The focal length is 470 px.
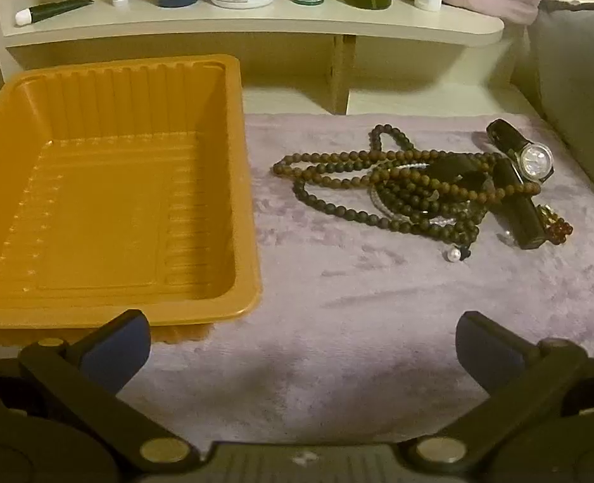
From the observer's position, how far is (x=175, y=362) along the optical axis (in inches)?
10.21

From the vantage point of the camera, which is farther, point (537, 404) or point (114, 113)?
point (114, 113)

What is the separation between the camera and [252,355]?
0.870 ft

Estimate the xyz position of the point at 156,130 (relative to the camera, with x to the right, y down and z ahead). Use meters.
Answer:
(-0.129, -0.099, 0.406)

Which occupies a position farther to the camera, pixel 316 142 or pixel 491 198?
pixel 316 142

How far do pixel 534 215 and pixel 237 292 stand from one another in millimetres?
242

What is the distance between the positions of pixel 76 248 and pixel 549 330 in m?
0.331

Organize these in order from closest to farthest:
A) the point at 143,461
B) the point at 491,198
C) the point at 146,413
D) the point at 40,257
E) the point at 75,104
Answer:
the point at 143,461, the point at 146,413, the point at 40,257, the point at 491,198, the point at 75,104

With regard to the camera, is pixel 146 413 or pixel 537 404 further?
pixel 146 413

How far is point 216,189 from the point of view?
1.011 feet

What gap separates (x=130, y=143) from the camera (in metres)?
0.395

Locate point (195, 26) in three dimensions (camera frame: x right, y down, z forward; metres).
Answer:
(-0.090, -0.186, 0.374)

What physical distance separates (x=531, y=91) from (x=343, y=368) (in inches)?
17.36

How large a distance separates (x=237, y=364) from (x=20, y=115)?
0.281 meters

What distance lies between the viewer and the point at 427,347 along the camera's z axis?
27.3 centimetres

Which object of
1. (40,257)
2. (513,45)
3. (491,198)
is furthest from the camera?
(513,45)

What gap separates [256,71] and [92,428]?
1.606 feet

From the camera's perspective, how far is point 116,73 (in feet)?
1.214

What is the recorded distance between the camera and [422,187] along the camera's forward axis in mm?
343

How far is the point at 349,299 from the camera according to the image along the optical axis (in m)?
0.296

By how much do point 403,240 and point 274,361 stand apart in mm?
132

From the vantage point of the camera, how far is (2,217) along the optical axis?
1.008 ft

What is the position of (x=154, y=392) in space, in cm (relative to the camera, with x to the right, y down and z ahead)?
(-7.9, 8.5, 24.5)
